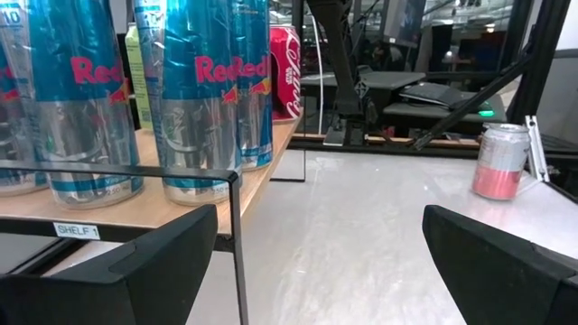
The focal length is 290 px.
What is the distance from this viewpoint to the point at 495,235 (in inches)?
3.06

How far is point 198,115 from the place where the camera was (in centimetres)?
15.9

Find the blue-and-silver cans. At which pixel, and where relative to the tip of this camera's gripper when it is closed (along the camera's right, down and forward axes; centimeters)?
(195, 99), offset (-6.1, -5.4, 4.6)

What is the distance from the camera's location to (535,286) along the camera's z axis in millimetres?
63

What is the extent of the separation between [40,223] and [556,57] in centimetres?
155.7

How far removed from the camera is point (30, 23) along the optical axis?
0.142 metres

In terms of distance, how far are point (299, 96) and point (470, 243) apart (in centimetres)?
34.2

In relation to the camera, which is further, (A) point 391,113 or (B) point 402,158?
(A) point 391,113

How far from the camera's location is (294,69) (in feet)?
1.224

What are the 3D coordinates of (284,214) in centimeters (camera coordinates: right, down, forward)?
(-1.2, 7.6, 45.6)

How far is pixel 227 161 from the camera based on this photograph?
6.93 inches

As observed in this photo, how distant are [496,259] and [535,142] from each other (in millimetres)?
704

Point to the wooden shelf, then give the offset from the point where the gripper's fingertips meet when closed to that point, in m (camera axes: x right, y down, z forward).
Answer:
(117, 217), offset (-0.109, 0.010, 0.056)

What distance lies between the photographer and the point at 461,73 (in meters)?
3.155

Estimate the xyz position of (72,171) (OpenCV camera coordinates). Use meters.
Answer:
(-0.114, 0.003, 0.150)

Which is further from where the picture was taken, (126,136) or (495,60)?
(495,60)

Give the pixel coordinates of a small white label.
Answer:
(76, 229)

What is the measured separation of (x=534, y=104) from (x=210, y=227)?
0.759 metres

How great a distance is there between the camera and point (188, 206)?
0.580ft

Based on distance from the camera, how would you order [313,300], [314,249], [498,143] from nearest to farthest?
1. [313,300]
2. [314,249]
3. [498,143]
